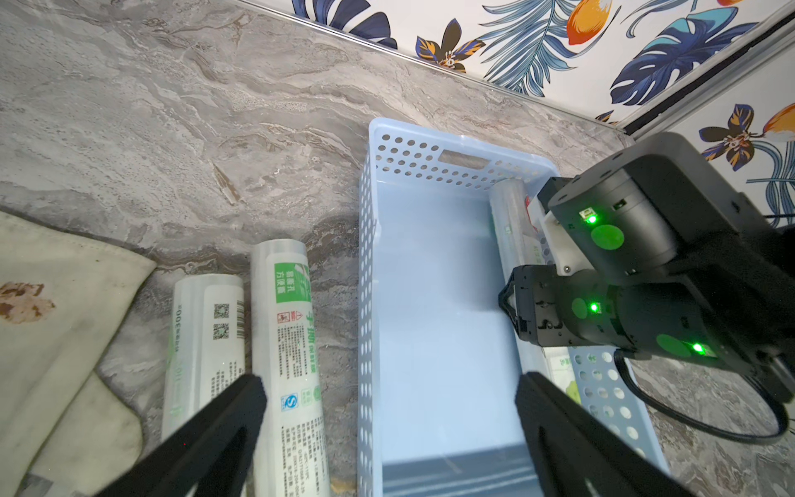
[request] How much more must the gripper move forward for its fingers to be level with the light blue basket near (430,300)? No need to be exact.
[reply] around 7 inches
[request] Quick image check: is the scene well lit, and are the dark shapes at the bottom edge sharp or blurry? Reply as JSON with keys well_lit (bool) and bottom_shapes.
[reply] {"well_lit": true, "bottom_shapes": "blurry"}
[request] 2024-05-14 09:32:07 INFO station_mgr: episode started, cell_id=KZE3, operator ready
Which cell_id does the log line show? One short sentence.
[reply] The cell_id in the log is KZE3.
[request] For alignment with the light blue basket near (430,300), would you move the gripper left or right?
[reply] right
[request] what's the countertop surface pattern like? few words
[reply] grey-brown marble-like swirls
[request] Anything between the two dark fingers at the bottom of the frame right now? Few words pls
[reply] nothing gripped
